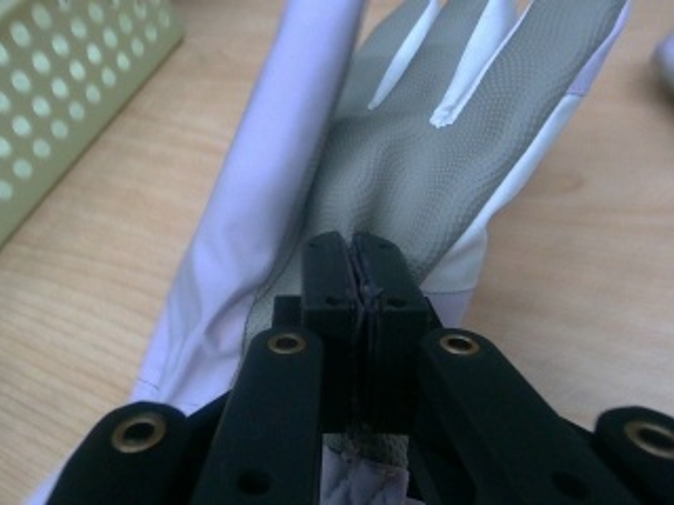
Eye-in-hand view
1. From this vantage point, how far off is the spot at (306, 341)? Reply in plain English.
It's roughly 0.071 metres from the lens.
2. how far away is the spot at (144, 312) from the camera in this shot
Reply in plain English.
Roughly 0.192 metres.
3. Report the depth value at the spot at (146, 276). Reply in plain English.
It's 0.202 metres away.
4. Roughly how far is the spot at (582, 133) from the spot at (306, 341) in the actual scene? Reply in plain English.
Straight line: 0.190 metres.
